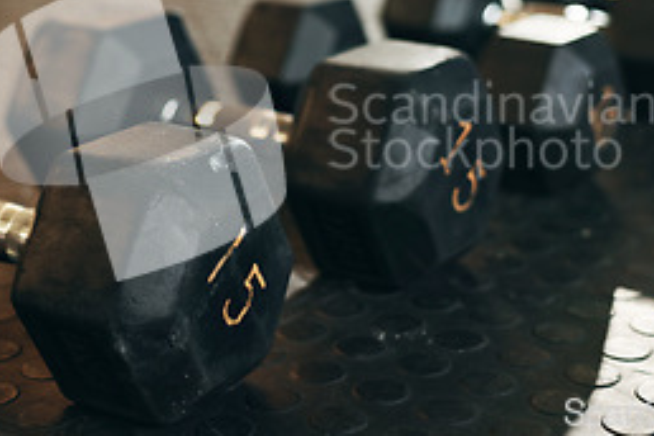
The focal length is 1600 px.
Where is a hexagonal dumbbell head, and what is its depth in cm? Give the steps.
Position in the image: (160, 305)
Endpoints: (112, 411), (191, 130)
Size in pixels = sqrt((191 - 112)**2 + (411 - 130)**2) = 292 px
Physical size ~ 14.9 cm
Distance = focal length * physical size / size in pixels = 1600 * 14.9 / 292 = 81.6 cm
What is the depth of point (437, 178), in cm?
94.9
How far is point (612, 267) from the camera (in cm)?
102.4
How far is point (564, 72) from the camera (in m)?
1.087
